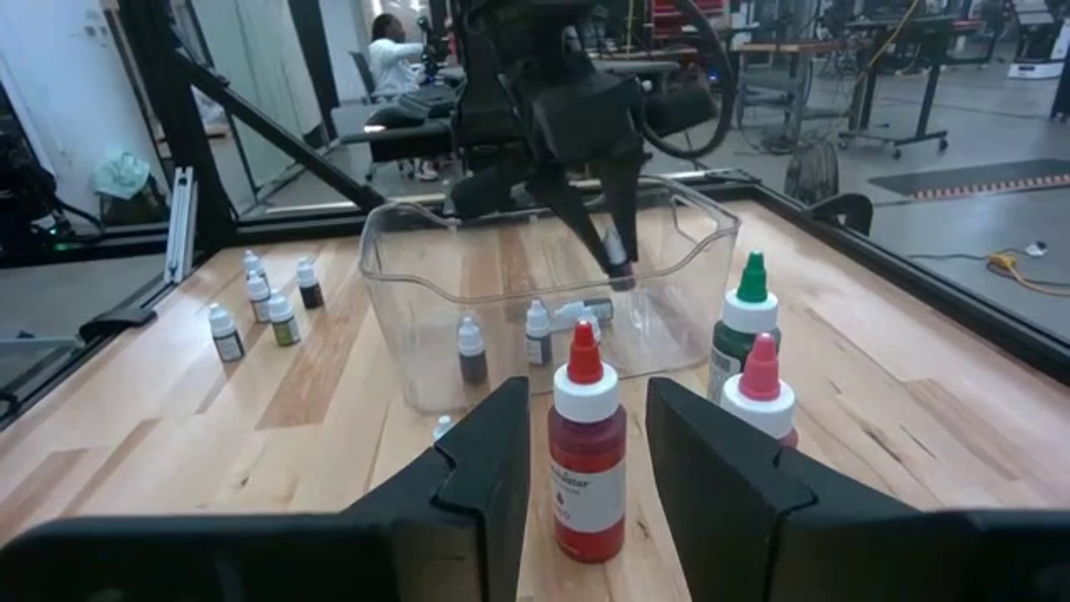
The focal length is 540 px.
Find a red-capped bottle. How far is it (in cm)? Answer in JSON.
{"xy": [589, 418], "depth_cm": 22.0}
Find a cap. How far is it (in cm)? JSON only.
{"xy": [470, 340], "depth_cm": 32.2}
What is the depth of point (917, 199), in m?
2.89
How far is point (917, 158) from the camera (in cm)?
327.0
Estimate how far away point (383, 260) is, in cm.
38.4
